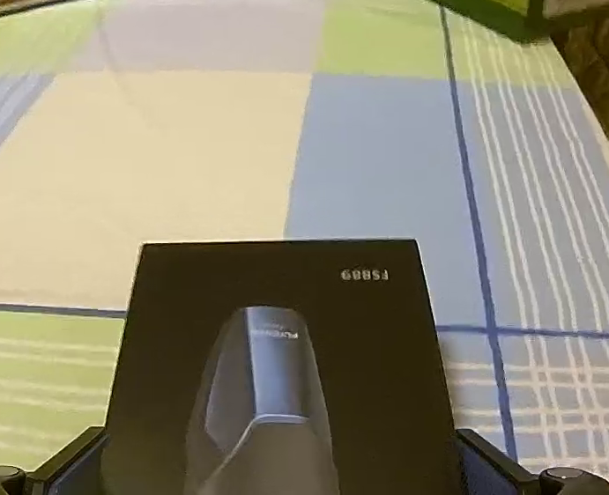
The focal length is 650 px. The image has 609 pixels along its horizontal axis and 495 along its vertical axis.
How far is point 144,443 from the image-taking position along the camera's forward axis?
11.7 cm

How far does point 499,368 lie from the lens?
0.686ft

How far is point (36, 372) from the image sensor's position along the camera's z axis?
204mm

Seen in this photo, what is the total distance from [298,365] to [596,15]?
403mm

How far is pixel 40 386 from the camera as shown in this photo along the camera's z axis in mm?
200

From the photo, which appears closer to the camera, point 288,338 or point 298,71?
point 288,338

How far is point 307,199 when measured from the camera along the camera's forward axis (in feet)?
0.884

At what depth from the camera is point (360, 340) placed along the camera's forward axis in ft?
0.442

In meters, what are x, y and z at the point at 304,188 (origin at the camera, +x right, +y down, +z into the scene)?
(0.000, -0.024, 0.275)

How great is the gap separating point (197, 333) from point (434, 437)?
0.053m

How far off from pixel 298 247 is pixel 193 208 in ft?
0.392

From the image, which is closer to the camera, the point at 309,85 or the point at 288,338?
the point at 288,338

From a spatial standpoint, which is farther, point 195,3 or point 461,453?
point 195,3

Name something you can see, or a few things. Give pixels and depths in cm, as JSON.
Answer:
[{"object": "black shaver box", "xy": [285, 430], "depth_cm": 11.7}]

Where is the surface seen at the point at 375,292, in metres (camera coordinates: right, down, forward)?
(0.016, 0.010, 0.144)

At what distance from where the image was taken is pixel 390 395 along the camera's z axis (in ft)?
0.411

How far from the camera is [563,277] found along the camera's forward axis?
239mm

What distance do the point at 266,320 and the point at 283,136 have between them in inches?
7.03
